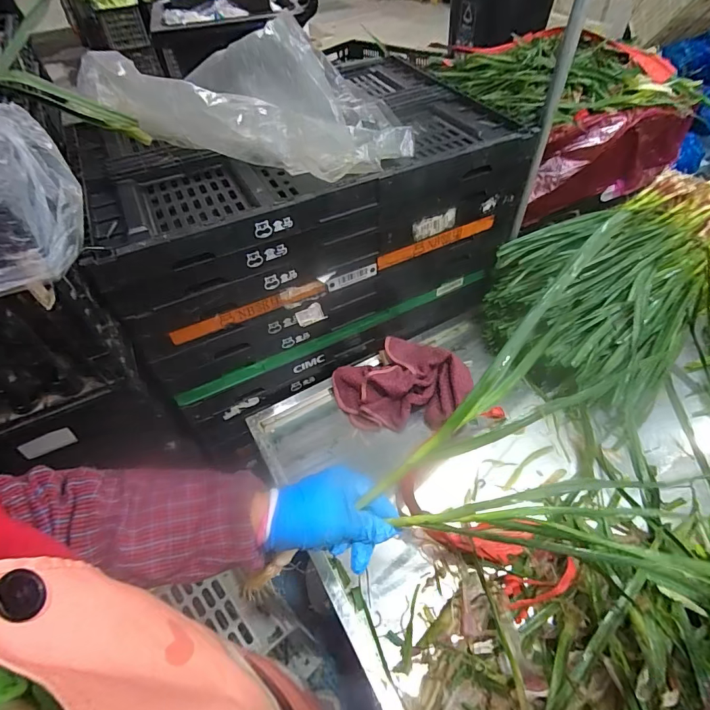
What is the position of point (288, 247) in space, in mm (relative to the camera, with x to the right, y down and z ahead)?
(-82, -134, 512)

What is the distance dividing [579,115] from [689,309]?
41.7cm

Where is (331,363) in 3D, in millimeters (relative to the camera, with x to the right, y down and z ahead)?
(-41, 14, 718)

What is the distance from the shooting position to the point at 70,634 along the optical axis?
0.21 metres

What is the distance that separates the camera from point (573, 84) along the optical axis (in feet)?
2.66

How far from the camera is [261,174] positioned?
548mm

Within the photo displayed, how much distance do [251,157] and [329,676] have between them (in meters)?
1.19

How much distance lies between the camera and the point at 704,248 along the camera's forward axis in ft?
2.38

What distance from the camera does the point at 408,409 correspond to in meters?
0.66

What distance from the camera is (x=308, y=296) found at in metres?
0.58

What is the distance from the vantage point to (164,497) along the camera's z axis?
1.206 ft

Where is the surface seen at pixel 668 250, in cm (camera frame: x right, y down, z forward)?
(53.2, -17.8, 70.0)

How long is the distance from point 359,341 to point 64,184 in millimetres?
460

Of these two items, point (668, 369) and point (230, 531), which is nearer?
point (230, 531)

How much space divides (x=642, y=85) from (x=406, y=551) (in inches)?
38.51

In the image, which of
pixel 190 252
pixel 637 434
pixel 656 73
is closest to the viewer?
pixel 190 252

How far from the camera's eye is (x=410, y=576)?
53.3cm

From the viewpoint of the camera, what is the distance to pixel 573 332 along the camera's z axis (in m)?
0.66

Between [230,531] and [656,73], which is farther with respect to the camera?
[656,73]

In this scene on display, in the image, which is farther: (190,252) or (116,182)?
(116,182)

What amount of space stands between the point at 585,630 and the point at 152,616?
1.467 ft

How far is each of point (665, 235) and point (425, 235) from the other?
1.445ft

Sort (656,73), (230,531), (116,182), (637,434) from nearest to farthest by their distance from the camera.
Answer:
1. (230,531)
2. (116,182)
3. (637,434)
4. (656,73)
